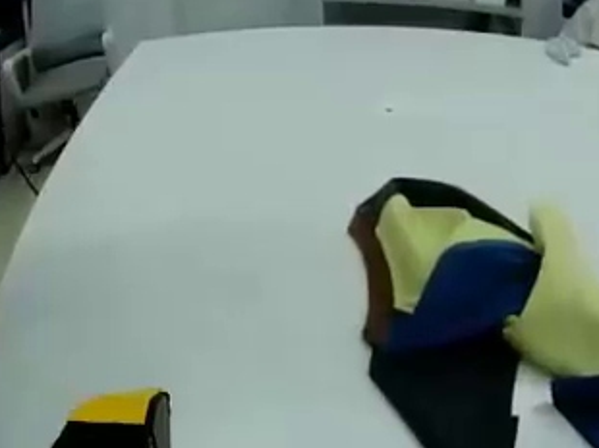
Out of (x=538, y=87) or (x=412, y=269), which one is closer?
(x=412, y=269)

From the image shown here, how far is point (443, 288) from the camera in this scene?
0.850 feet

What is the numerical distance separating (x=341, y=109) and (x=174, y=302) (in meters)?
0.39

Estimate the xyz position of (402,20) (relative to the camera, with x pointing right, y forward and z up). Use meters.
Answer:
(0.642, 2.459, 1.376)

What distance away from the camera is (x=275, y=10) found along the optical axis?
1.08 metres

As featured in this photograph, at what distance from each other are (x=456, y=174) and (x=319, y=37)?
2.141 ft

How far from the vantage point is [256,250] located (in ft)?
1.16

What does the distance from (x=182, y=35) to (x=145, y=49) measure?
0.17 meters

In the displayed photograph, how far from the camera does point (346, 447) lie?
219mm

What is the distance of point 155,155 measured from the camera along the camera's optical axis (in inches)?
19.20

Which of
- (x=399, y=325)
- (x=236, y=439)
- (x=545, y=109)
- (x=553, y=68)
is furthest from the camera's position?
(x=553, y=68)

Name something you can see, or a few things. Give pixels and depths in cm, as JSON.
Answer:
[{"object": "tabletop", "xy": [230, 190], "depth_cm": 42.5}]

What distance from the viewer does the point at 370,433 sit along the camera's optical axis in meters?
0.22

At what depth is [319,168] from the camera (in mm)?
453

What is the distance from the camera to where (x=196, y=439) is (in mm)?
224

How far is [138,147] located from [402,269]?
14.96 inches

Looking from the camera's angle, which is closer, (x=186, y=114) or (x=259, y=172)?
(x=259, y=172)

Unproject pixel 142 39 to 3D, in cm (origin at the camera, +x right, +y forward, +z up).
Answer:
(-106.6, 231.0, 113.5)
